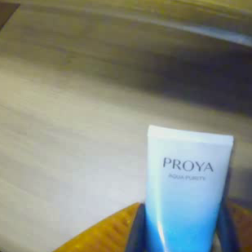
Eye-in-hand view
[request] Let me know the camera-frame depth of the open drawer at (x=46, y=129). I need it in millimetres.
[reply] 195mm, roughly.
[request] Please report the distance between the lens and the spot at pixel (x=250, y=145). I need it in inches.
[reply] Estimated at 6.3in.
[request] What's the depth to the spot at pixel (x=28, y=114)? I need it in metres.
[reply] Estimated at 0.202m.
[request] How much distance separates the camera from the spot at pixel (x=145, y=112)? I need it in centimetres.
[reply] It's roughly 18.2cm from the lens.
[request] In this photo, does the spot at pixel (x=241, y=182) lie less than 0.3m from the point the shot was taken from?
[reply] Yes
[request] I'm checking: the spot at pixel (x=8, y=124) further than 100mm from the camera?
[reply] Yes
